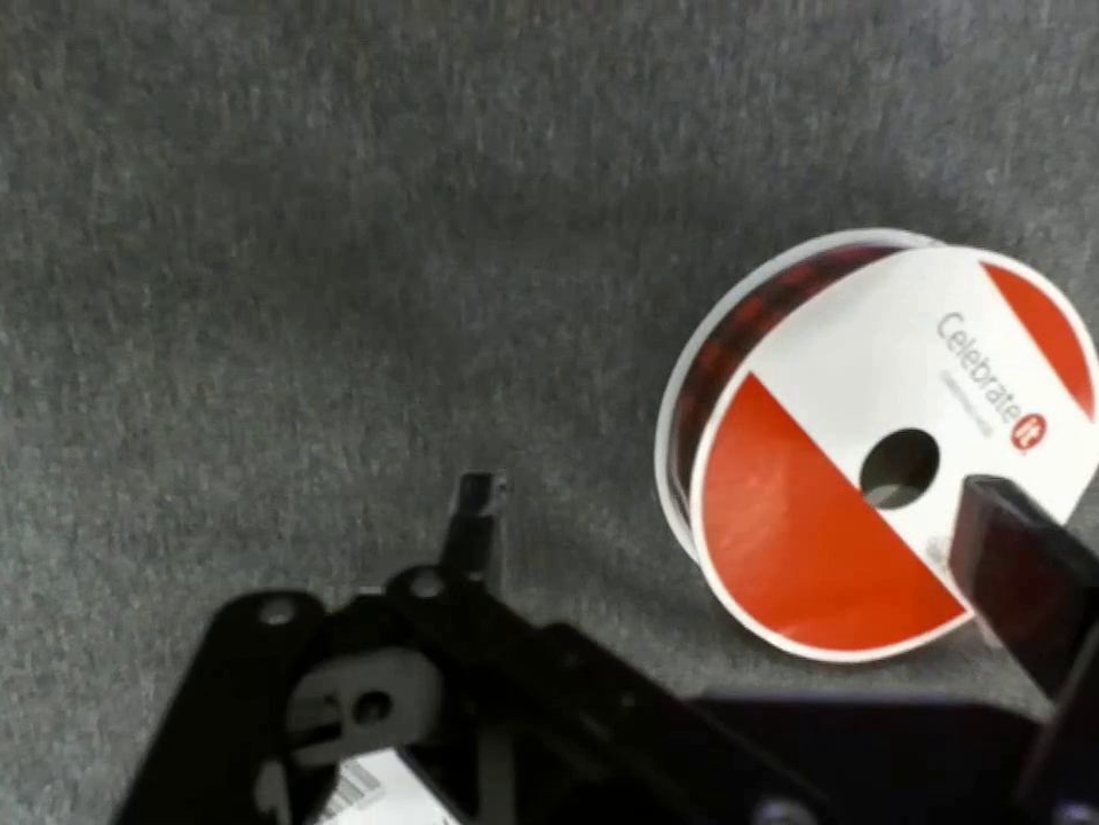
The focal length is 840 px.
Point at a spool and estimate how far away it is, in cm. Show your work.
Pixel: (886, 370)
Edges: (715, 594), (1030, 268)
Size in the image = sqrt((1030 - 715)^2 + (594 - 268)^2) = 453 px
Real size ≈ 9.5 cm
Distance = focal length * real size / size in the image = 840 * 9.5 / 453 = 17.6 cm
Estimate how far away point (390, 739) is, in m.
0.12
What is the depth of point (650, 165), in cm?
17.8
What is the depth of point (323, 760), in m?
0.11
